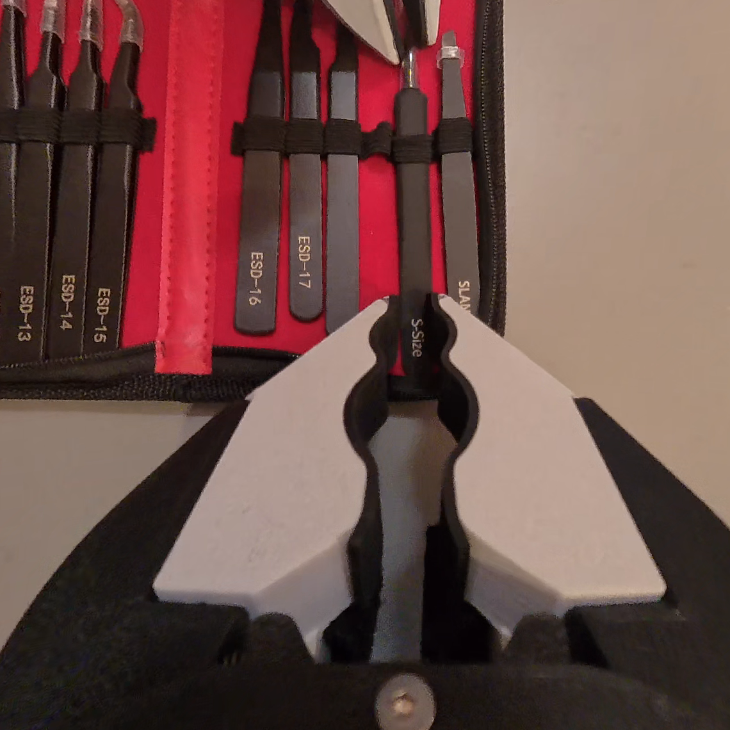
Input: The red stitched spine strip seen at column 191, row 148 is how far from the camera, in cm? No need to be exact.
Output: 16
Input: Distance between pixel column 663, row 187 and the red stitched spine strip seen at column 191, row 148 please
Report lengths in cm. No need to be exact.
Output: 15
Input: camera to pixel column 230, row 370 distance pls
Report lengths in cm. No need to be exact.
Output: 15
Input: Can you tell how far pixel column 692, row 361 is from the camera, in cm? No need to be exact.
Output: 15
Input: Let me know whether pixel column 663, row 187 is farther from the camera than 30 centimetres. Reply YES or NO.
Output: NO.
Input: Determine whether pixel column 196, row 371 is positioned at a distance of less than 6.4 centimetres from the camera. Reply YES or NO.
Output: NO.
